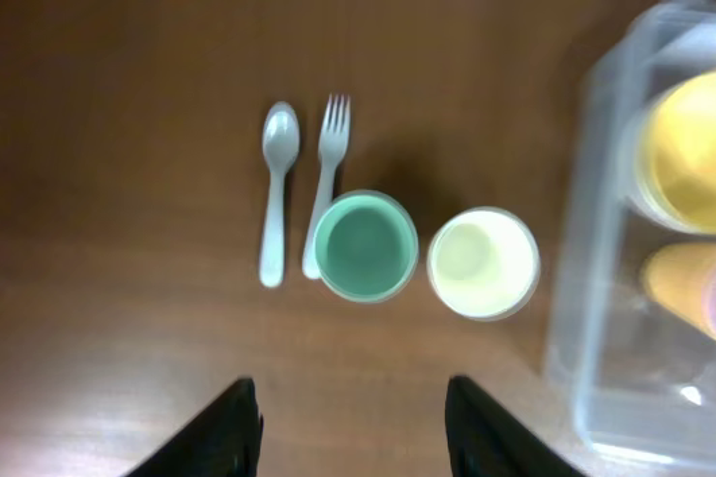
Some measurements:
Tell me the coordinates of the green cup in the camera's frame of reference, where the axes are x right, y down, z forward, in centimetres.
[0.7, -0.3, 34.5]
